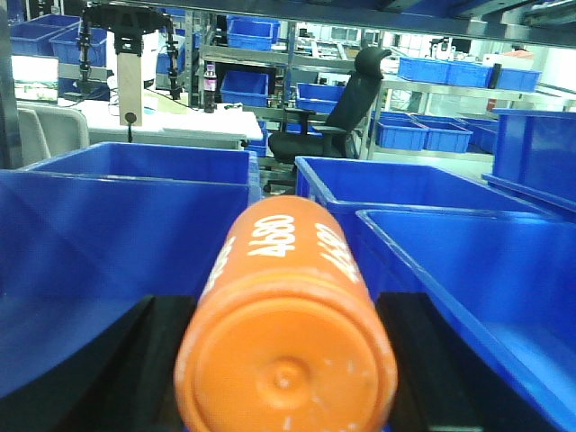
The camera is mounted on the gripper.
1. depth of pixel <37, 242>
About 60.2 centimetres
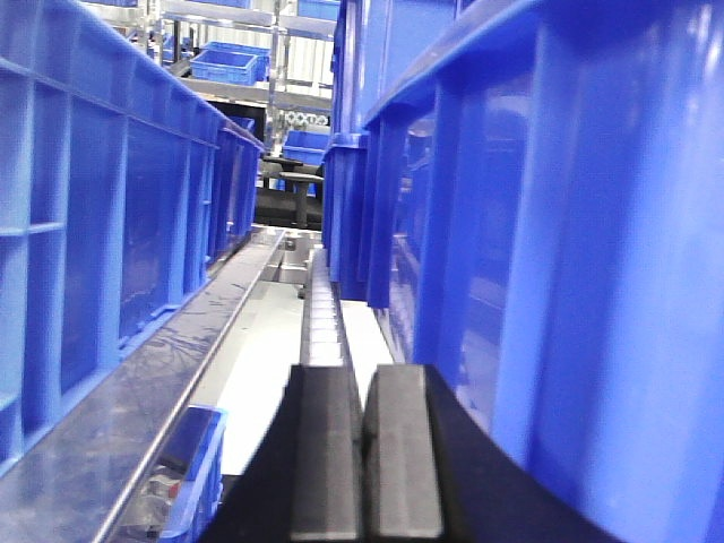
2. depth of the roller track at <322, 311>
About 53.3 centimetres
